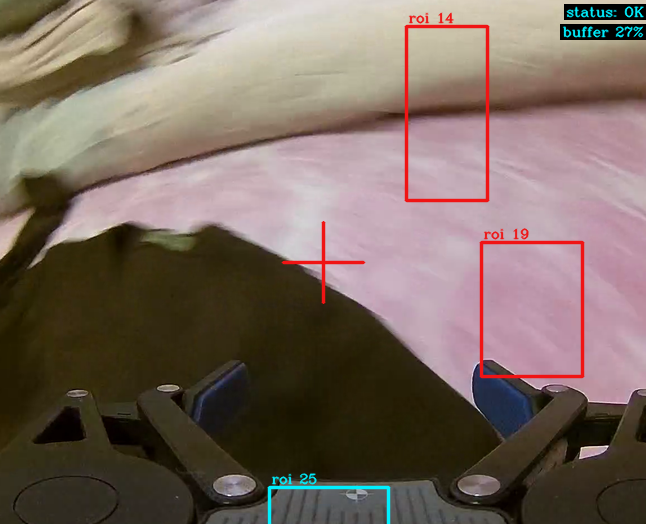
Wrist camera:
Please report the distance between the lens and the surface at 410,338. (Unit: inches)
10.6 inches
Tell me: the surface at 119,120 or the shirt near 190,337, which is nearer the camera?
the shirt near 190,337
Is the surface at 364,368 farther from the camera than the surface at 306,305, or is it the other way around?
the surface at 306,305
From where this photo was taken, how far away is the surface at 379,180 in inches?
14.8 inches
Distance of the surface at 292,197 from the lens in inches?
15.6 inches
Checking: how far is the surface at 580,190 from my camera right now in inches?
11.9 inches
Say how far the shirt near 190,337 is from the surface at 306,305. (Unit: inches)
4.0 inches
